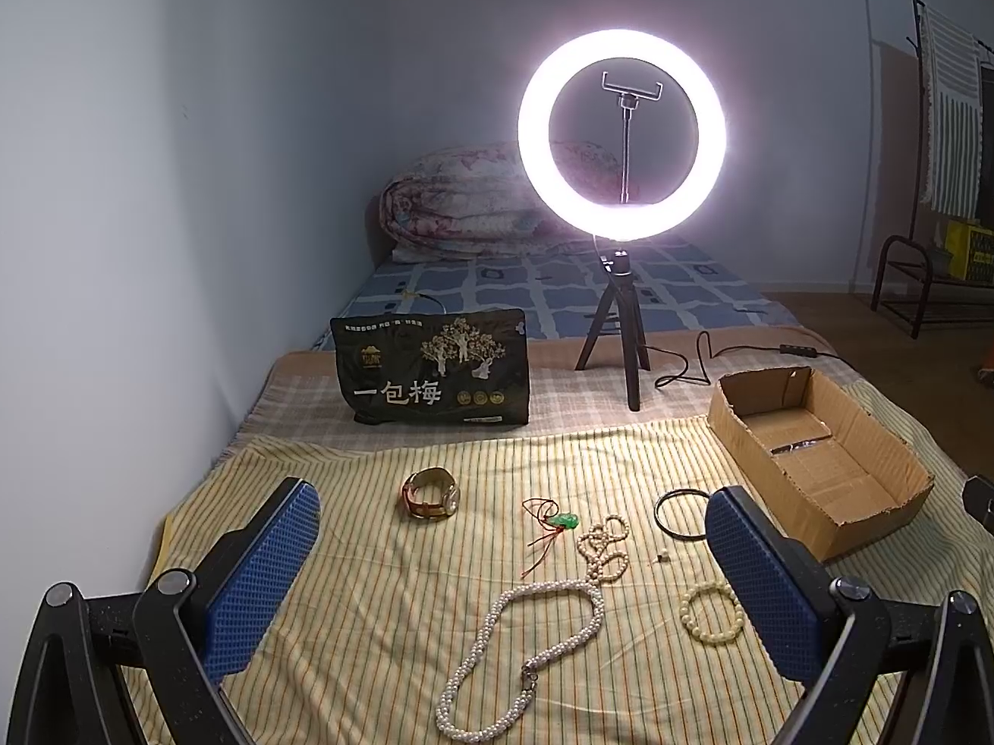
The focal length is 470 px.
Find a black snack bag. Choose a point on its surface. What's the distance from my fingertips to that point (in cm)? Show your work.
Where the fingertips would meet: pixel (505, 473), depth ≈ 13.1 cm
Black snack bag: pixel (435, 378), depth ≈ 56.1 cm
Forward = object depth − fingertip depth = 56.1 − 13.1 = 43.0 cm
Right of the fingertips ≈ -8.6 cm
Down from the fingertips ≈ -0.2 cm
Distance = √(forward² + right² + down²) = √(43.0² + (-8.6)² + (-0.2)²) = 43.9 cm
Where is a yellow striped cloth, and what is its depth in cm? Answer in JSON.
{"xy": [370, 633], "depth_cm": 31.5}
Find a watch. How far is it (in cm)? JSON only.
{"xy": [431, 494], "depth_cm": 47.0}
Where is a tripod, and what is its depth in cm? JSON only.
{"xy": [623, 298], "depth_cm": 59.5}
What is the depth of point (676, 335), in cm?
78.5
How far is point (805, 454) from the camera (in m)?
0.463
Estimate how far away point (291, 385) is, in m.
0.676
